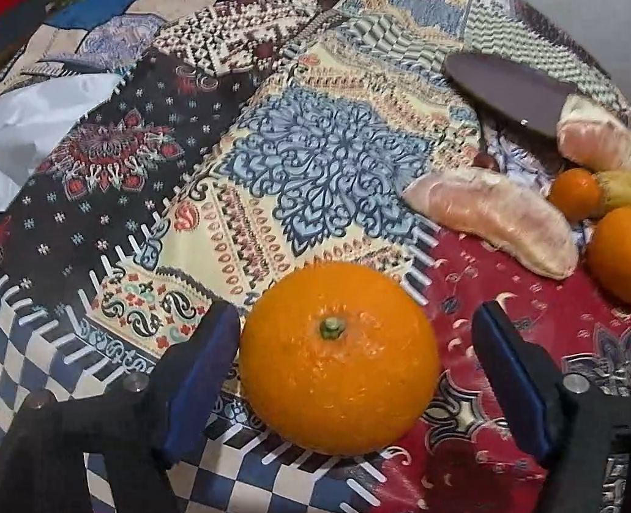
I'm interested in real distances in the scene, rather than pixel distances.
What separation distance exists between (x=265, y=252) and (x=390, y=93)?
175mm

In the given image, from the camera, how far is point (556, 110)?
295 mm

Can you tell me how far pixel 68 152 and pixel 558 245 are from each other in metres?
0.29

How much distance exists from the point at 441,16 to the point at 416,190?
0.40 meters

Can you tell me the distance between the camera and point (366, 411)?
3.76 inches

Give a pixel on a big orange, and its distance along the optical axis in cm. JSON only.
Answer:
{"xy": [339, 355], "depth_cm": 9.7}

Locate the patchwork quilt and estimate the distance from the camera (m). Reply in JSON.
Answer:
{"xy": [333, 132], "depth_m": 0.205}

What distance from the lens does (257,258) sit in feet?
0.54

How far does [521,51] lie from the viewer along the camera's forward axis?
421 mm

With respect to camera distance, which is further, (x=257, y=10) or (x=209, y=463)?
(x=257, y=10)

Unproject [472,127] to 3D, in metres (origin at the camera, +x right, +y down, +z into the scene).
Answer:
(0.114, -0.093, 0.246)

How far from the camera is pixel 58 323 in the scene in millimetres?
130

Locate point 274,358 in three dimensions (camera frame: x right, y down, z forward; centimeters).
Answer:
(-1.2, 2.8, 10.2)

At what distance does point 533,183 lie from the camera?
0.742ft

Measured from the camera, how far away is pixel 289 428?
100 millimetres

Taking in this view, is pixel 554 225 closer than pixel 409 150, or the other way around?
pixel 554 225

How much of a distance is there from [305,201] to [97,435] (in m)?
0.14

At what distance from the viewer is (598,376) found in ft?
0.41

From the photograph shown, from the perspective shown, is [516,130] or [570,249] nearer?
[570,249]
